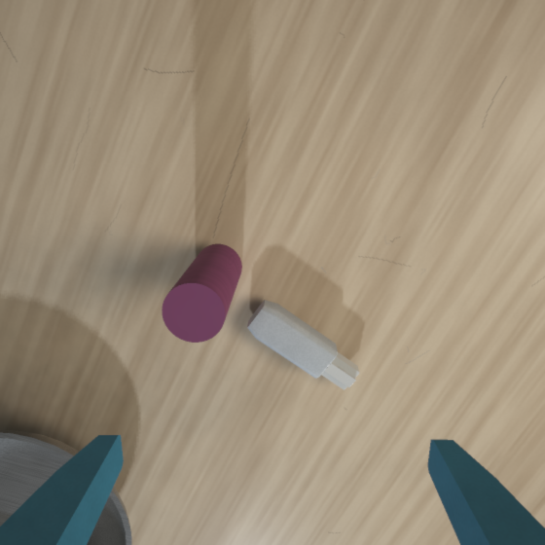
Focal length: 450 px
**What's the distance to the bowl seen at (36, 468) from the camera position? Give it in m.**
0.237 m

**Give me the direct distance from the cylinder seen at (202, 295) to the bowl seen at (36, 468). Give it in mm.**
166 mm

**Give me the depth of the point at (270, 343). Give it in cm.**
20.2 cm

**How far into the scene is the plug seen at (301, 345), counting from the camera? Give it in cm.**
20.2 cm

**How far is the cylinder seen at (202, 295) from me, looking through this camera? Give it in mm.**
149 mm

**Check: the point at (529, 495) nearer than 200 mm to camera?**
no

